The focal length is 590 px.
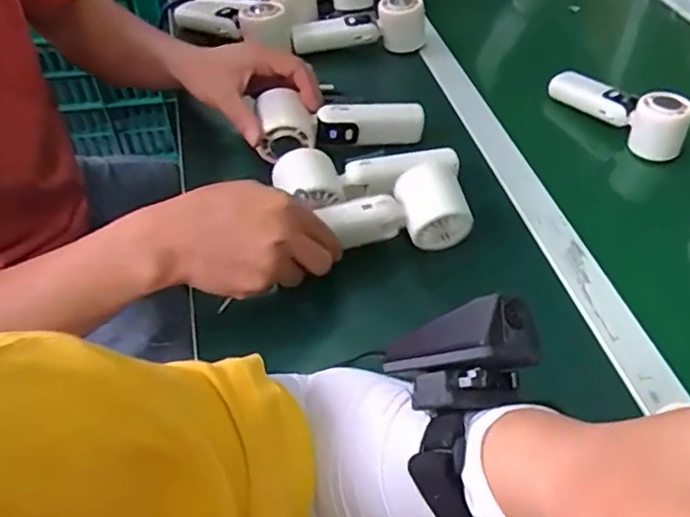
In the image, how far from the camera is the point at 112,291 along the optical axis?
16.47 inches

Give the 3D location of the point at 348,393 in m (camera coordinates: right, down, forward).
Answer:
(0.002, 0.070, 0.311)

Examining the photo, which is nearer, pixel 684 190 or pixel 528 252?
pixel 528 252

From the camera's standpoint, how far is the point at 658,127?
0.59 meters

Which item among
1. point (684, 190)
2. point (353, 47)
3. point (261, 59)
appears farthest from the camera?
point (353, 47)

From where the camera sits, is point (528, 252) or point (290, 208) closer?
point (290, 208)

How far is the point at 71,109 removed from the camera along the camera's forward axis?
3.568 feet

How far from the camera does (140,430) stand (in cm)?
21.9

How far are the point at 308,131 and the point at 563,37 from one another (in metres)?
0.71

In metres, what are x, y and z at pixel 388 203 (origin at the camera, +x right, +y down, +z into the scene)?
(0.036, -0.045, 0.485)

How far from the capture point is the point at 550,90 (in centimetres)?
68.6

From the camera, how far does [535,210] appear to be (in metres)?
0.53

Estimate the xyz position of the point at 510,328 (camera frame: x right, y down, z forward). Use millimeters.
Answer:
(64, 27, 224)

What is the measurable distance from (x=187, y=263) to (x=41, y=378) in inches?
8.17

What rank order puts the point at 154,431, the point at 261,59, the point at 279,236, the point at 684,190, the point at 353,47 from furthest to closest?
the point at 353,47
the point at 684,190
the point at 261,59
the point at 279,236
the point at 154,431

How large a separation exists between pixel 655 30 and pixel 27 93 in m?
0.97

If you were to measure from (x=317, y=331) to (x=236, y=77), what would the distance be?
26.3 centimetres

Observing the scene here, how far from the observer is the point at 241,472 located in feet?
0.83

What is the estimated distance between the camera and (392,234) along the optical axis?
19.95 inches

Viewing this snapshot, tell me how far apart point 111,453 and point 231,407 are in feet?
0.20

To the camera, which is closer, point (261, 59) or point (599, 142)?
point (261, 59)

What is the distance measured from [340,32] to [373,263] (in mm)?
361

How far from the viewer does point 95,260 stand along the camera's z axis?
0.42 m
